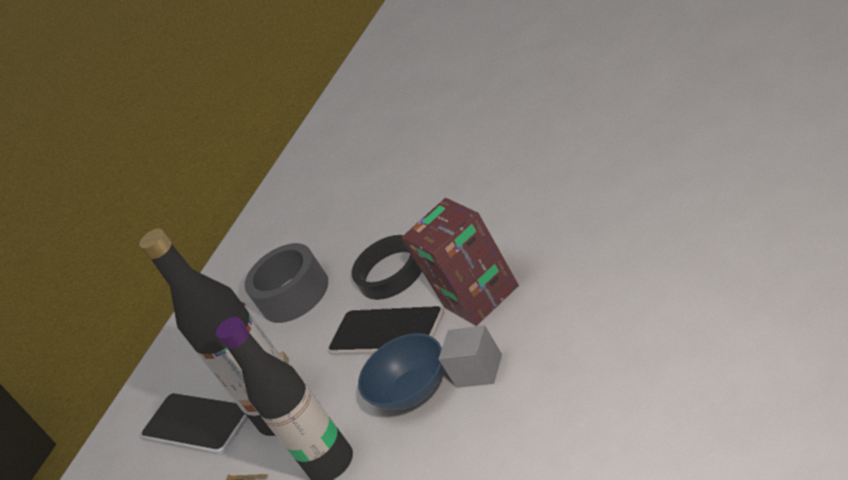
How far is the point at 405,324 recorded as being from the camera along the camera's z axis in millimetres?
1667

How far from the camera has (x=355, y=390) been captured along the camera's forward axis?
1630mm

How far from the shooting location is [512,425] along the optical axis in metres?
1.47

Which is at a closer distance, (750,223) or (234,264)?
(750,223)

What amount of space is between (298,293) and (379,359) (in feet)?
0.69

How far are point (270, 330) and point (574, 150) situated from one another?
0.47 meters

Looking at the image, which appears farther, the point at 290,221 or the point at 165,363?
the point at 290,221

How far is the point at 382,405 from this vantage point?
1533mm

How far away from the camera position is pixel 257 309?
1843 mm

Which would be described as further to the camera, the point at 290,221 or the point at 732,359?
the point at 290,221

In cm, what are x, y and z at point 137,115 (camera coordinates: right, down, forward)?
(-86.2, -37.5, 408.0)

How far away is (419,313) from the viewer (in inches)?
65.76

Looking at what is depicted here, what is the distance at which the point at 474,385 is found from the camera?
1.54 metres

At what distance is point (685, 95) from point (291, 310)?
58.8cm

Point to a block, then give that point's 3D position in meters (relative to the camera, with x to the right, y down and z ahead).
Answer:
[470, 356], at (0.052, 0.130, 1.508)

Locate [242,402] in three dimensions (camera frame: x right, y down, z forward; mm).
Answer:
(-214, 192, 1602)

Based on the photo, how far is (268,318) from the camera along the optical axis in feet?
5.92

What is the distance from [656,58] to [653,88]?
2.69 inches
